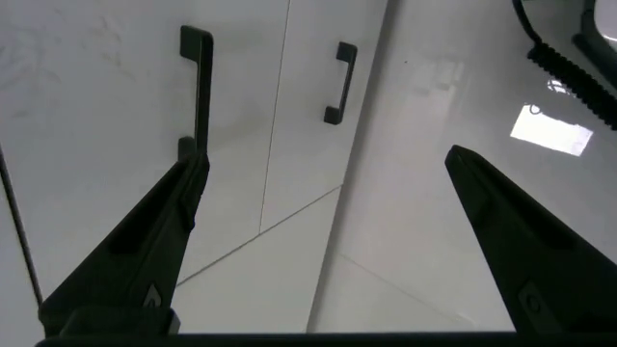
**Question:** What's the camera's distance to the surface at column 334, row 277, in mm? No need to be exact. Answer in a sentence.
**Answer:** Looking through the camera, the surface at column 334, row 277 is about 766 mm away.

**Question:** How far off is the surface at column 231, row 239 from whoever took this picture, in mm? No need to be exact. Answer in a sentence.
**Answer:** The distance between the lens and the surface at column 231, row 239 is 348 mm.

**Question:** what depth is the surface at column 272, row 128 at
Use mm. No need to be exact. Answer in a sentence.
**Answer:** The range from the camera to the surface at column 272, row 128 is 336 mm.

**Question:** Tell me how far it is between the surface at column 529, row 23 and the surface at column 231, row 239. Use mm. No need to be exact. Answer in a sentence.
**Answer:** Taking depth into account, the surface at column 529, row 23 and the surface at column 231, row 239 are 490 mm apart.

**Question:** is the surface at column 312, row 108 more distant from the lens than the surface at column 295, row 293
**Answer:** no

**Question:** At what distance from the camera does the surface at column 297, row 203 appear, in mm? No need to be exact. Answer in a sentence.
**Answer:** From where the picture was taken, the surface at column 297, row 203 is about 437 mm away.

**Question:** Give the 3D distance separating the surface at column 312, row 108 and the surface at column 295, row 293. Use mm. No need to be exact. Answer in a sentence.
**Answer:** The real-world distance between the surface at column 312, row 108 and the surface at column 295, row 293 is approximately 317 mm.

